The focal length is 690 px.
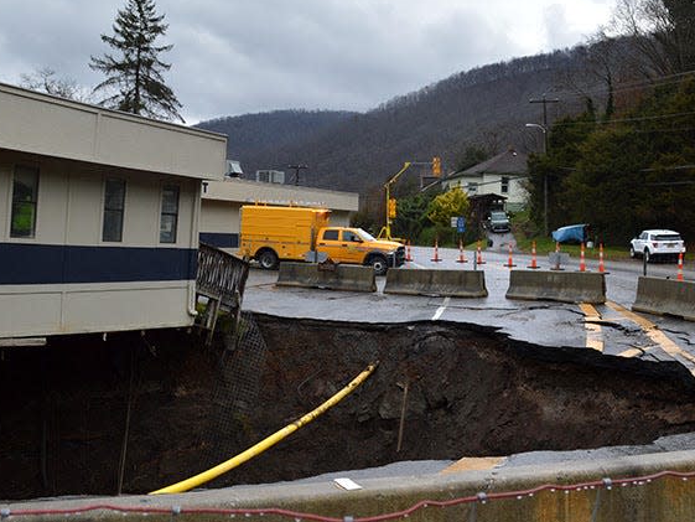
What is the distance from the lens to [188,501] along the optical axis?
10.4 feet

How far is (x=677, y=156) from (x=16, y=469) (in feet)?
129

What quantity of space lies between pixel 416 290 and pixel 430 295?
22.1 inches

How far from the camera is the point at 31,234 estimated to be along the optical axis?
1053cm

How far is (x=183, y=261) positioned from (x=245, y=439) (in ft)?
11.9

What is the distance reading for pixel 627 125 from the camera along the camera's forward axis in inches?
1788

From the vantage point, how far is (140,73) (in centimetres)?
5402

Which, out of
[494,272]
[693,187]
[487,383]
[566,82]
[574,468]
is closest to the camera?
[574,468]

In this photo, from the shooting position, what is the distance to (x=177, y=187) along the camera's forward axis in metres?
13.0

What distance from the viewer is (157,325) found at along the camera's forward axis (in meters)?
12.7

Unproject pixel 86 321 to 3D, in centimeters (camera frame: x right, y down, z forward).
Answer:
(-434, 101, 1134)

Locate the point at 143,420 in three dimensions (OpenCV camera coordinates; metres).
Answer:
(-4.06, 3.17, 13.54)

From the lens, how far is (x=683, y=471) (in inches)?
146

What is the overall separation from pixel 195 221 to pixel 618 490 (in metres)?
10.8

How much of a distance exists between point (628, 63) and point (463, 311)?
51.1 meters

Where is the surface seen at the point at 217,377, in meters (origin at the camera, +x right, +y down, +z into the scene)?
(-2.72, 2.43, 14.26)

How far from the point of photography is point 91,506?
305cm

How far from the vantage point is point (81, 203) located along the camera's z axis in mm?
11255

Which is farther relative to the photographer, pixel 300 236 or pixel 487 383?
pixel 300 236

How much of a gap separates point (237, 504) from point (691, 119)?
44336 millimetres

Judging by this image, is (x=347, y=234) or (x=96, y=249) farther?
(x=347, y=234)

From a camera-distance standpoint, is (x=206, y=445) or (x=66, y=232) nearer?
(x=66, y=232)

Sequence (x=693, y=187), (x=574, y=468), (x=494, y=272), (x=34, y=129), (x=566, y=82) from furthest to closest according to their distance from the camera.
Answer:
(x=566, y=82) > (x=693, y=187) > (x=494, y=272) > (x=34, y=129) > (x=574, y=468)
